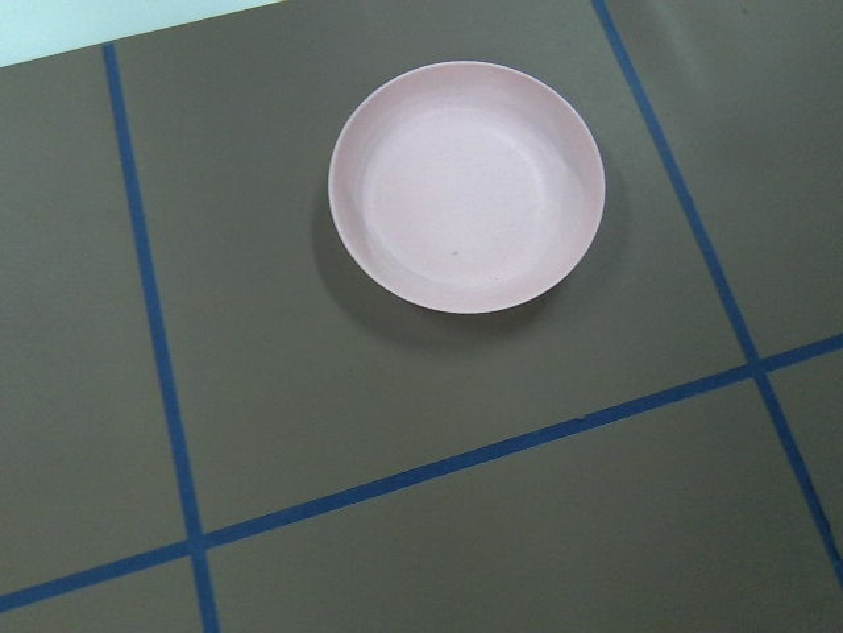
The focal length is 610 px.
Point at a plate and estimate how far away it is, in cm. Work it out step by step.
Pixel: (466, 183)
Opposite edges: (328, 187), (603, 187)
Span in the image = 603 - 328 = 275 px
Real span ≈ 20.7 cm
Depth = focal length * real span / span in the image = 610 * 20.7 / 275 = 45.9 cm
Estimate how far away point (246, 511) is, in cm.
41.0
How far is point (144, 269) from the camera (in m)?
0.451
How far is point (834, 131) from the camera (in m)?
0.490
